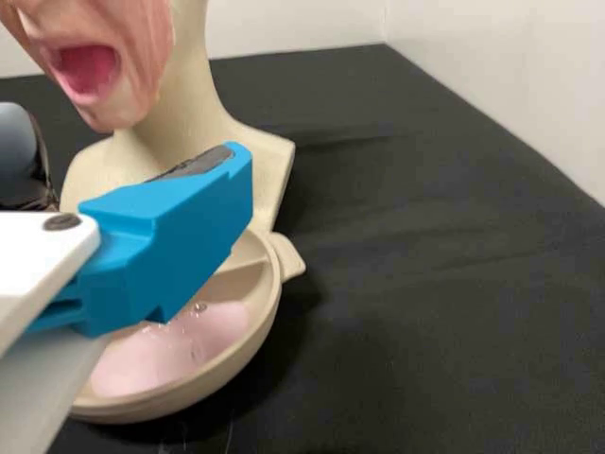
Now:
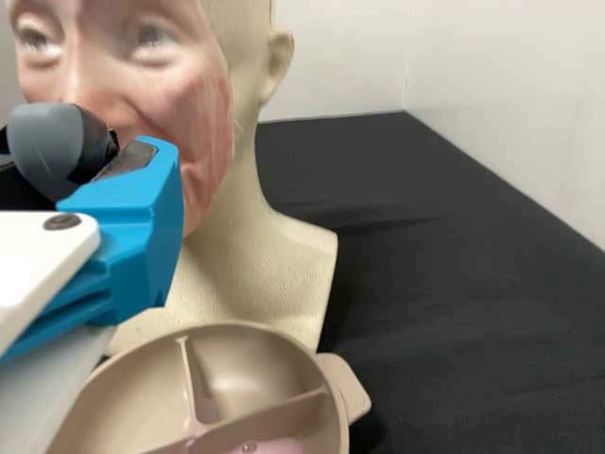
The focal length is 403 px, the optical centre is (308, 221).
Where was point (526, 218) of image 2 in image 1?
[482, 134]
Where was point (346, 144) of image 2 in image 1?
[322, 74]
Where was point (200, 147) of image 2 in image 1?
[138, 23]
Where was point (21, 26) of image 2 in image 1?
out of view
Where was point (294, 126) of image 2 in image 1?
[272, 58]
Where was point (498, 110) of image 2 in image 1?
[466, 30]
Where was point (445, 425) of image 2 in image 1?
[375, 290]
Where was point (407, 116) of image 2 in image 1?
[386, 48]
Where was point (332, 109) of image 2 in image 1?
[311, 41]
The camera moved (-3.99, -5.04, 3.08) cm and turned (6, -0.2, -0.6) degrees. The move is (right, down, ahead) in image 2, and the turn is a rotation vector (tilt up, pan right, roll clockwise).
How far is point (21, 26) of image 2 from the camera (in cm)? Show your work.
Same point in image 1: out of view, so can't triangulate
Depth ≈ 19.1 cm
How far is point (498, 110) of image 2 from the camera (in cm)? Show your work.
Same point in image 1: (466, 30)
Lens distortion: small
Without the rotation = (466, 30) rotated by (-6, 0.2, 0.6) degrees = (463, 81)
Parallax in x = 463 − 498 = -35 px
Pixels from centre = 463 − 308 = 155 px
Depth = (focal length × move right − pixels from centre × move ahead) / parallax = (403 × (-3.99) − 155 × 3.08) / (-35) = (-1607.97 − 477.4) / (-35) = -2085.37 / (-35) = 59.6 cm
